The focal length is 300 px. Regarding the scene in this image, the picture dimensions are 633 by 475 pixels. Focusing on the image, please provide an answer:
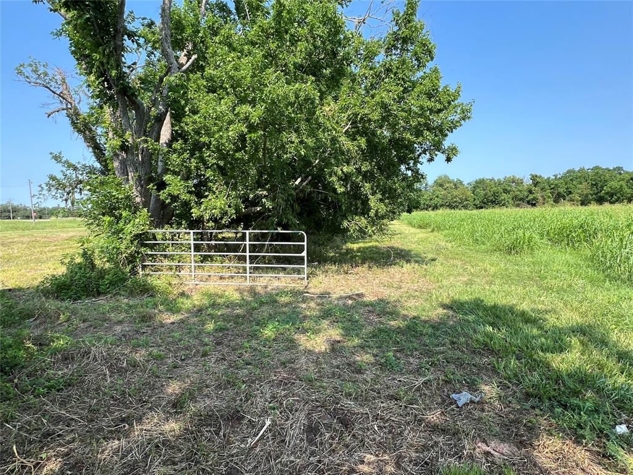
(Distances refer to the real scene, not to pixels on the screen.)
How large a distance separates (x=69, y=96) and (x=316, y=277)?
8.09 m

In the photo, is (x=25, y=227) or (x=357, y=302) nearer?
(x=357, y=302)

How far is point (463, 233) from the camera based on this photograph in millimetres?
14961

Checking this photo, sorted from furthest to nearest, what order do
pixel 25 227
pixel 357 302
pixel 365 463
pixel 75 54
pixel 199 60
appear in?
1. pixel 25 227
2. pixel 199 60
3. pixel 75 54
4. pixel 357 302
5. pixel 365 463

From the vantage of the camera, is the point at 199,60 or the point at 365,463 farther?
the point at 199,60

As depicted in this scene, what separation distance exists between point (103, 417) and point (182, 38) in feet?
32.2

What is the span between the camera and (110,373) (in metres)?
2.95

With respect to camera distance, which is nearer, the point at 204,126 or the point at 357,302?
the point at 357,302

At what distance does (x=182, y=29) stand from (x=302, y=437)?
10453 millimetres

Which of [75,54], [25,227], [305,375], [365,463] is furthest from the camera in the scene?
[25,227]

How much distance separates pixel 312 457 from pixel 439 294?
4358mm

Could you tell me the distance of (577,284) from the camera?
602 cm

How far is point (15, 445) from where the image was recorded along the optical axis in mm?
2064

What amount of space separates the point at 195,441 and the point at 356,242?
1343cm

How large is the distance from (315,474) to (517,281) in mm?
6407

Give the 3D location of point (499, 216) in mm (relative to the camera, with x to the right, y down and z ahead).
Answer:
(10672, -1210, 17547)

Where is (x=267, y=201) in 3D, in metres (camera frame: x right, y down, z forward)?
(-1.25, -0.90, 7.64)

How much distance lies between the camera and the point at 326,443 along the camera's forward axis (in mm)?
2182

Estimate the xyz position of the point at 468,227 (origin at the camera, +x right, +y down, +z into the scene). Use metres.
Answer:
(7.92, -0.50, 15.67)

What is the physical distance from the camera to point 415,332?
158 inches

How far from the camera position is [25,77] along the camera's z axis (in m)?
7.75

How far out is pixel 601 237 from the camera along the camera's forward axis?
860 centimetres

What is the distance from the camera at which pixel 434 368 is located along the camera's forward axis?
313 cm
